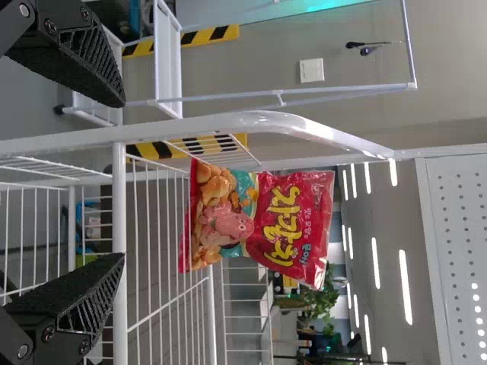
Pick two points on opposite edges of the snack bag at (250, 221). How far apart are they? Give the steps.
Actual size ≈ 20.8 cm
Edges: (187, 214), (328, 230)
Apparent size = √((328 - 187)² + (230 - 214)²) = 142 px
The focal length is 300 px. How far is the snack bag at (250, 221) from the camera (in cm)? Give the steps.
Depth = focal length · actual size / apparent size = 300 · 20.8 / 142 = 43.9 cm
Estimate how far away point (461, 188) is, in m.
0.441
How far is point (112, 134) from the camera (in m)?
0.273
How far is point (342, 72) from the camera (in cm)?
150.0
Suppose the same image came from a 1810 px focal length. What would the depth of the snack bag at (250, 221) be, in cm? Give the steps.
Depth = focal length · actual size / apparent size = 1810 · 20.8 / 142 = 265.1 cm
